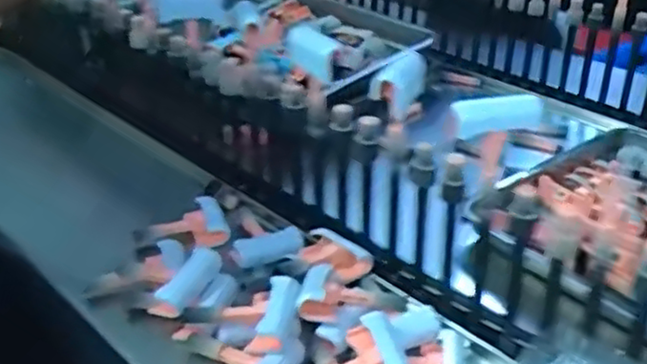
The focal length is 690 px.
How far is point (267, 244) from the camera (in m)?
0.785
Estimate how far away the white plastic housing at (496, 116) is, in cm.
57.3
